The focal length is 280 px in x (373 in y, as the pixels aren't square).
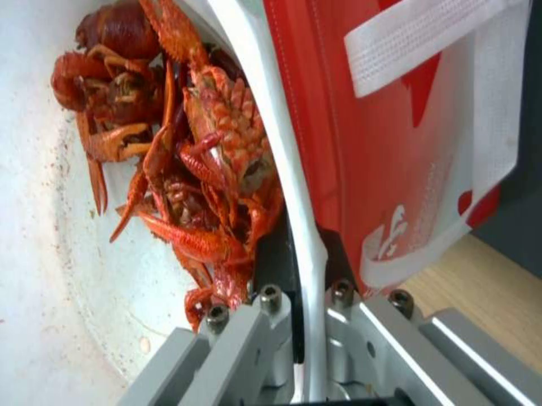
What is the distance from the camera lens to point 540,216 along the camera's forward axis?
319mm

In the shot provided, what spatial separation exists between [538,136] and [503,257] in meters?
0.133

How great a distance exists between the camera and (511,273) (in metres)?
0.367

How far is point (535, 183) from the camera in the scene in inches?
12.34

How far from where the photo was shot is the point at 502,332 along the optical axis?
40.2 centimetres

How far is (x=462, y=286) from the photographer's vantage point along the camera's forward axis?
0.439 m

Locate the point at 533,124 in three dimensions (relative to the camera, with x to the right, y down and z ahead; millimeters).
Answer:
(289, -67, 299)

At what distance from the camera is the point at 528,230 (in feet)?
1.096

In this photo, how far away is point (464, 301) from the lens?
444 mm

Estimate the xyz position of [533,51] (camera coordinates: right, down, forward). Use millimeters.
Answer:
(272, -120, 281)

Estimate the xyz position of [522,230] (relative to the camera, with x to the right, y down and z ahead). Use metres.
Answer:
(0.315, 0.024, 0.339)

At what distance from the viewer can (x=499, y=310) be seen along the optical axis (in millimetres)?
396

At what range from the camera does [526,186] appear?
32.1 cm
